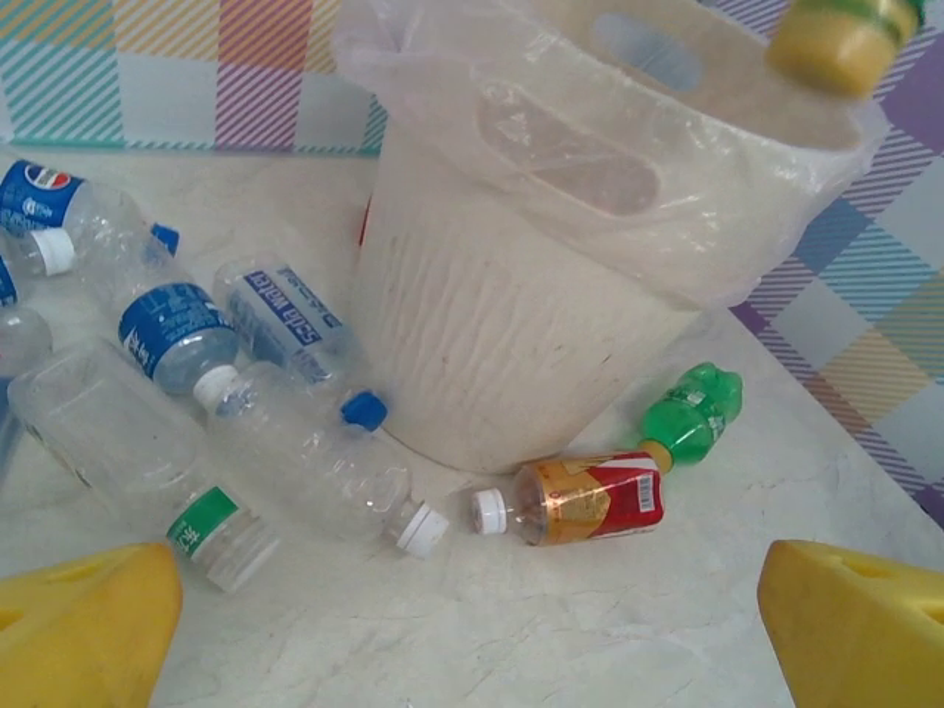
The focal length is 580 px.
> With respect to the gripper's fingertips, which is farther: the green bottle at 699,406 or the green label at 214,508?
green bottle
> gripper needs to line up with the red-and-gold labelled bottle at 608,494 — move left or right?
right
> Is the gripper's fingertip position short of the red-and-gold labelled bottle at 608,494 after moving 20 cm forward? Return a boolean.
true
